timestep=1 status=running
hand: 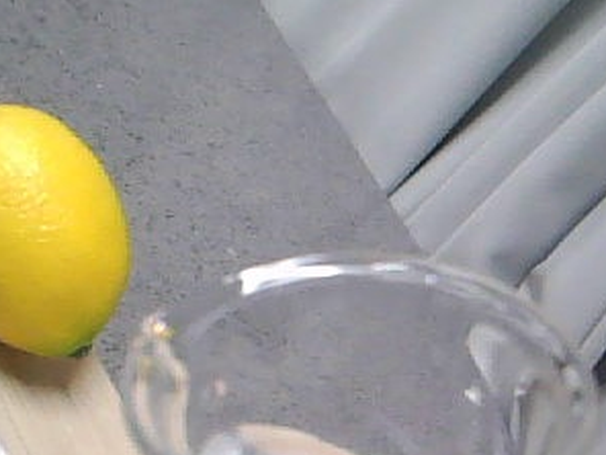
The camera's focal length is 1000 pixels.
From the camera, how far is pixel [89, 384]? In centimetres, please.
36.3 cm

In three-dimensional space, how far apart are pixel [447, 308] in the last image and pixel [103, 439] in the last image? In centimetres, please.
25.8 cm

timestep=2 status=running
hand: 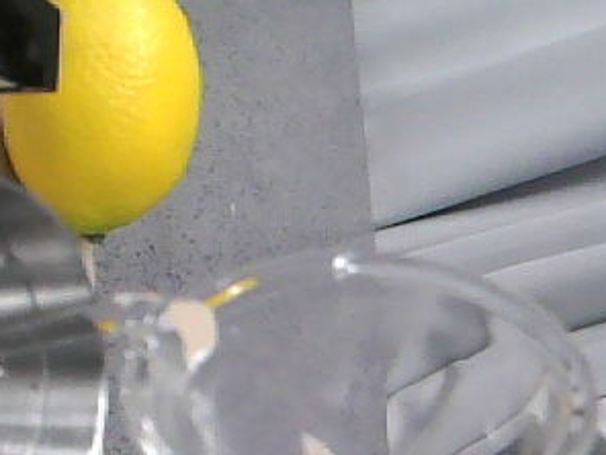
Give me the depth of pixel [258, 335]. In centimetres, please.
11.8 cm

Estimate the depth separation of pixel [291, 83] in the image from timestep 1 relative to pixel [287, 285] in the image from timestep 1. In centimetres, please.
59.3 cm

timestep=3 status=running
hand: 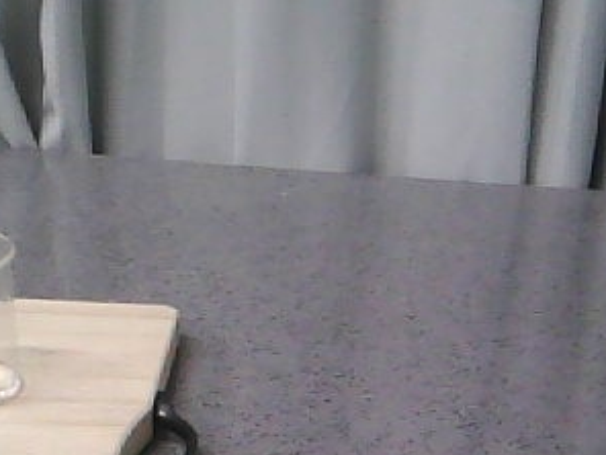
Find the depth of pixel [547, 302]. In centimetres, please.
57.6 cm

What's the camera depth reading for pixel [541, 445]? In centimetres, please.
42.8 cm

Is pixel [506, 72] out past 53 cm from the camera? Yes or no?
Yes

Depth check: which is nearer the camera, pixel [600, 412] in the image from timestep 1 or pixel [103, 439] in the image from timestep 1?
Pixel [103, 439] in the image from timestep 1

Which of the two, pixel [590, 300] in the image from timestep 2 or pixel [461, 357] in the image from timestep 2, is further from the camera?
Pixel [590, 300] in the image from timestep 2

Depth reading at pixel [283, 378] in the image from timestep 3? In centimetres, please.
47.7 cm

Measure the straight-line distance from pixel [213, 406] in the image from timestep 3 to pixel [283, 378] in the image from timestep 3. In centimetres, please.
4.2 cm

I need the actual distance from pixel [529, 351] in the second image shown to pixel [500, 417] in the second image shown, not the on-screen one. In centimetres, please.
1.0 cm

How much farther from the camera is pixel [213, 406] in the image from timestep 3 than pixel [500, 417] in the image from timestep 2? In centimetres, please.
33.1 cm

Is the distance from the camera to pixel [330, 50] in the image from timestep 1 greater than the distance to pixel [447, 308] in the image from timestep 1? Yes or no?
Yes

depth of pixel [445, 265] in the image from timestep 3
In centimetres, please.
62.4 cm

